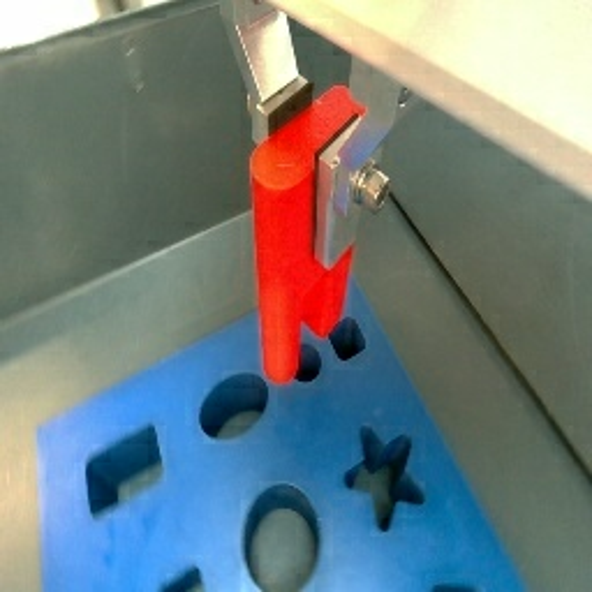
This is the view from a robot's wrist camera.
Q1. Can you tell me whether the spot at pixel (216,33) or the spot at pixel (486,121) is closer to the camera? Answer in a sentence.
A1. Between the spot at pixel (486,121) and the spot at pixel (216,33), the nearer to the camera turns out to be the spot at pixel (486,121).

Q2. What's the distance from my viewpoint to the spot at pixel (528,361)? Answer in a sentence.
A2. The z-distance from the camera to the spot at pixel (528,361) is 28.3 centimeters.

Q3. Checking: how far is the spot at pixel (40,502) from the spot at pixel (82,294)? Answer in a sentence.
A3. The spot at pixel (40,502) and the spot at pixel (82,294) sit about 16.3 centimeters from each other.

